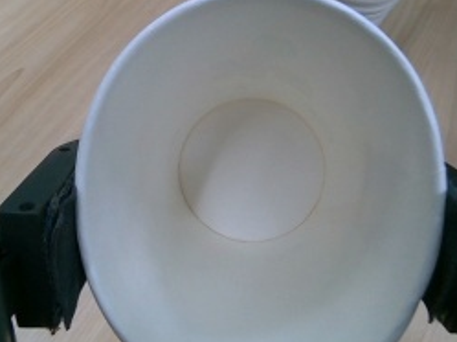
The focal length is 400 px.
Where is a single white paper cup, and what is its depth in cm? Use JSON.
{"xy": [256, 186], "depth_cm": 12.2}
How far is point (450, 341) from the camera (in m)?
0.222
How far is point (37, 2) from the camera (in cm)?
28.6
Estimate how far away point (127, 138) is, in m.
0.092
